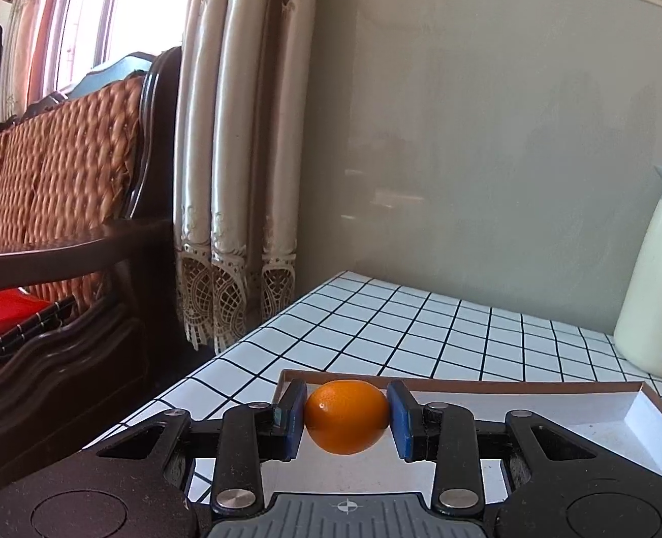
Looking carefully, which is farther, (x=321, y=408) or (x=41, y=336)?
(x=41, y=336)

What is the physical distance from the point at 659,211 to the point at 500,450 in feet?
1.564

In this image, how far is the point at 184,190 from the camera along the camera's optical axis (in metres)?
0.569

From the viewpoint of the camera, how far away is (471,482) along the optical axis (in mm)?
61

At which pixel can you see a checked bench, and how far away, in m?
(399,323), 0.463 m

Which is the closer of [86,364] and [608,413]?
[608,413]

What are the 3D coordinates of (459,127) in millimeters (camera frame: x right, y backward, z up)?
(190, -523, 217)

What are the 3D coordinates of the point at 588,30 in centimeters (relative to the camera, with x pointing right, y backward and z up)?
(38.0, -39.0, 37.4)

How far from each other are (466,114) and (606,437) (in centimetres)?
46.8

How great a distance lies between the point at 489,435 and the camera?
0.281 ft

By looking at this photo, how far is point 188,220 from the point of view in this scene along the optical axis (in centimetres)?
57.1

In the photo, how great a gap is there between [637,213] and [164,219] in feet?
2.524

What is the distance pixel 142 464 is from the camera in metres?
0.064

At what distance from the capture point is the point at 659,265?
33.9 centimetres

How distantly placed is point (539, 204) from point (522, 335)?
0.199 meters

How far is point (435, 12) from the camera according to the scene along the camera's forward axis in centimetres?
48.9

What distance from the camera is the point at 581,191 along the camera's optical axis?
1.518 ft

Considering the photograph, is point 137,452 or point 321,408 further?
point 321,408
